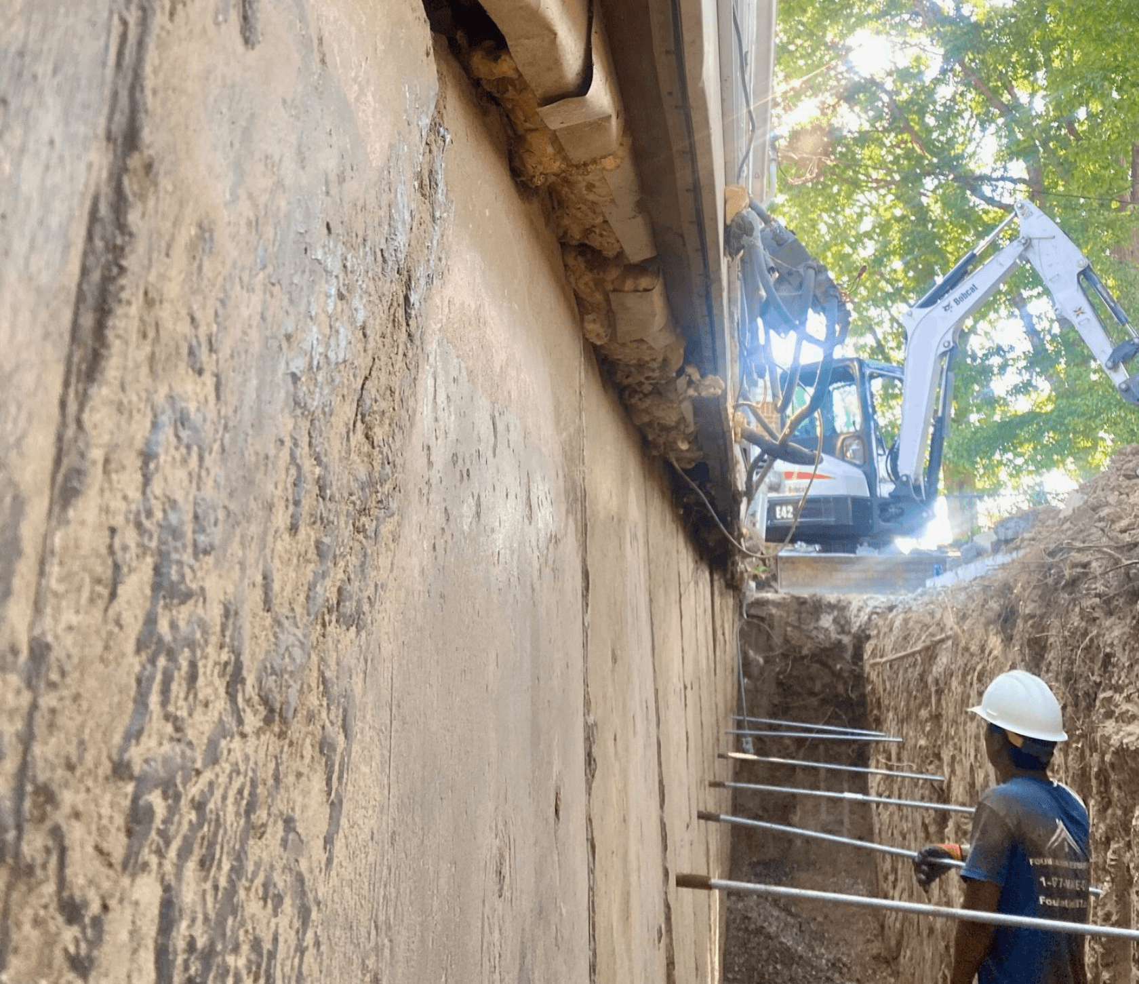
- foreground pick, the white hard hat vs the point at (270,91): The point at (270,91).
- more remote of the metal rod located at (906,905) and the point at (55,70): The metal rod located at (906,905).
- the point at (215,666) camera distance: 1.87 m.
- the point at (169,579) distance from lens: 1.83 m.
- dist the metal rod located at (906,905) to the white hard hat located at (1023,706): 0.91 m.
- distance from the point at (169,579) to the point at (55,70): 0.70 m.
